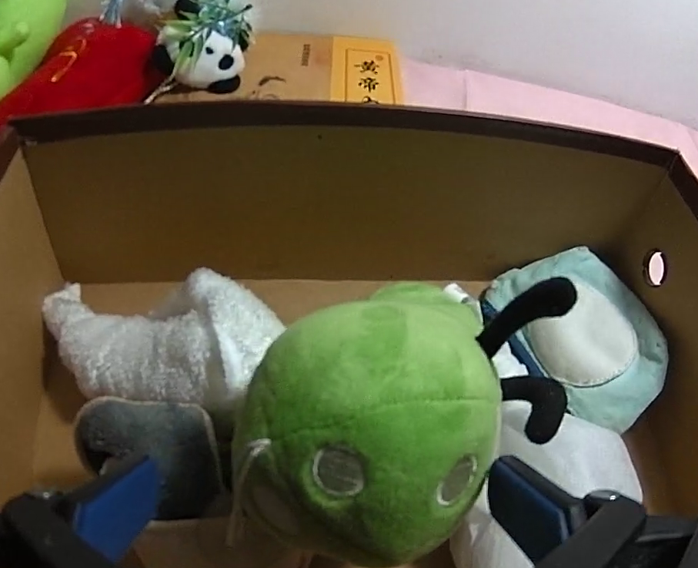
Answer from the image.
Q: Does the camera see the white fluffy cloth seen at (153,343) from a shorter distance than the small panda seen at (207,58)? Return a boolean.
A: true
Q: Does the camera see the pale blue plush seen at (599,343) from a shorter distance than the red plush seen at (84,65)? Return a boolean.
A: true
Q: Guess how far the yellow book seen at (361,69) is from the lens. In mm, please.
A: 449 millimeters.
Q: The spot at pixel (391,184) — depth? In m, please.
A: 0.272 meters from the camera.
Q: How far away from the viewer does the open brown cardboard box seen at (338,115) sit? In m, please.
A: The open brown cardboard box seen at (338,115) sits about 0.238 meters away.
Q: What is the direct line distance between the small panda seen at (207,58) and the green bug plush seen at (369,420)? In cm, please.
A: 34.3 centimeters or so.
